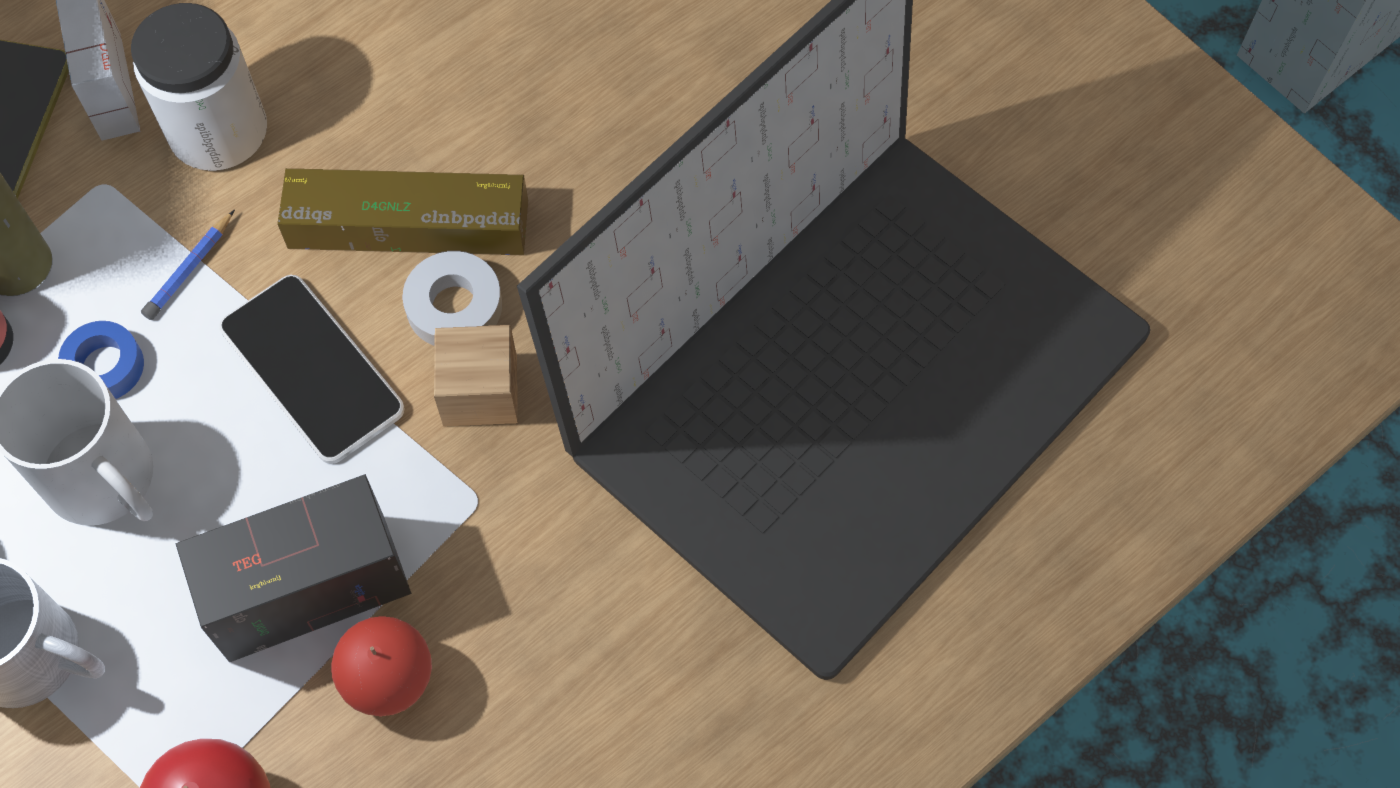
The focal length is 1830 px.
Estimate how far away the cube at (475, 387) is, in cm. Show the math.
Real size ≈ 7.0 cm
Endpoints: (474, 326), (476, 424)
Apparent size = √((476 - 474)² + (424 - 326)²) = 98 px
Depth = focal length · real size / apparent size = 1830 · 7.0 / 98 = 130.7 cm
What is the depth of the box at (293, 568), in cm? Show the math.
Real size ≈ 13.0 cm
Endpoints: (194, 605), (390, 534)
Apparent size = √((390 - 194)² + (605 - 534)²) = 208 px
Depth = focal length · real size / apparent size = 1830 · 13.0 / 208 = 114.4 cm
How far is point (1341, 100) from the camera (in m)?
2.233
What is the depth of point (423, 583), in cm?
124.4
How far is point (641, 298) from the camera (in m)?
1.201
